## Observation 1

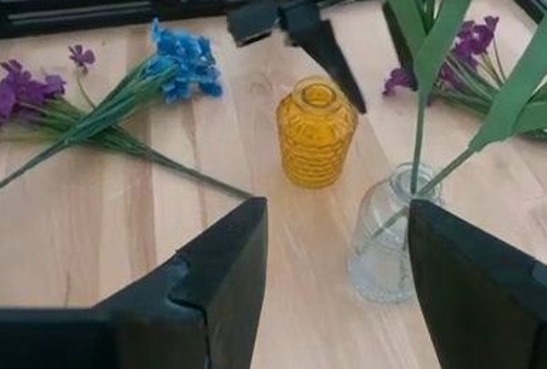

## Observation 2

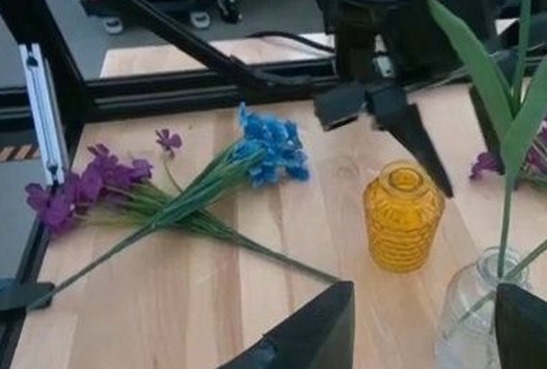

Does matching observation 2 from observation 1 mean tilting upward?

Yes.

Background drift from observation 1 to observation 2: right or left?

Right.

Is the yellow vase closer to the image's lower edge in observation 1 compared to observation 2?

No.

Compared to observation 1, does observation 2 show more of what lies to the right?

No.

